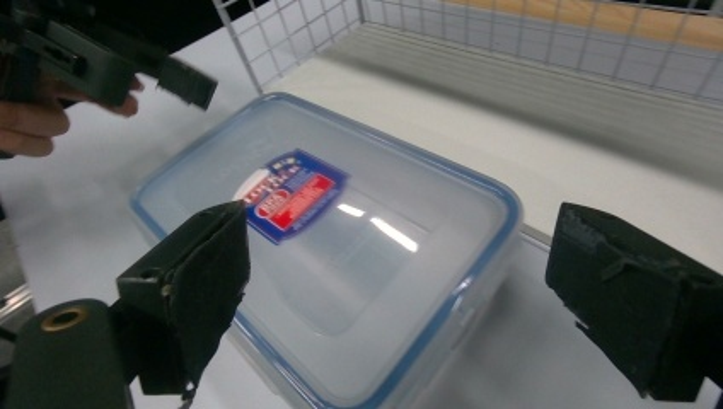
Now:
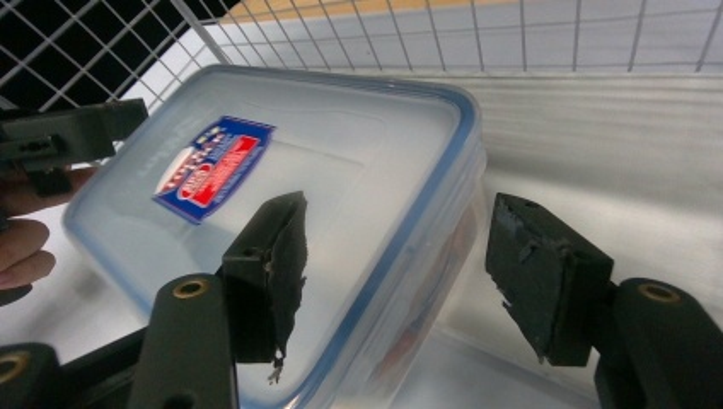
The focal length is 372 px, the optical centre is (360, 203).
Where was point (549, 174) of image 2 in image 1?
[661, 165]
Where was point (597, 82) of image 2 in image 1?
[710, 113]
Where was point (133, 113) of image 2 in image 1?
moved
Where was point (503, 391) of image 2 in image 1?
hidden
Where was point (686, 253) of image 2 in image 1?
out of view
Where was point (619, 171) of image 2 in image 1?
out of view
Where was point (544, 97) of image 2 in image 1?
[662, 113]
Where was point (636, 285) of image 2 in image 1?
on the gripper
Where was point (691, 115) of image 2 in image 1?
out of view
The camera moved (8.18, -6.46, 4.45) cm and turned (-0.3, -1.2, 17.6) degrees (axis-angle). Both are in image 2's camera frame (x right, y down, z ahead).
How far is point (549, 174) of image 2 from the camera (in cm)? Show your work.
In image 1: (661, 165)
Lens distortion: small
Corrected for the turn = (661, 165) rotated by (0.3, 1.2, -17.6) degrees = (648, 70)
Parallax in y = 70 − 174 = -104 px
Pixels from centre = 70 − 203 = -133 px
Depth = (focal length × move down − pixels from centre × move ahead) ÷ parallax = (372 × (-6.46) − (-133) × 4.45) ÷ (-104) = (-2403.12 − (-591.85)) ÷ (-104) = -1811.27 ÷ (-104) = 17.4 cm
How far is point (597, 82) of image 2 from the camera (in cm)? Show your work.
In image 1: (710, 113)
Lens distortion: small
Corrected for the turn = (710, 113) rotated by (0.3, 1.2, -17.6) degrees = (680, 4)
Parallax in x = 680 − 597 = 83 px
Pixels from centre = 680 − 360 = 320 px
Depth = (focal length × move right − pixels from centre × move ahead) ÷ parallax = (372 × 8.18 − 320 × 4.45) ÷ 83 = (3042.96 − 1424) ÷ 83 = 1618.96 ÷ 83 = 19.5 cm
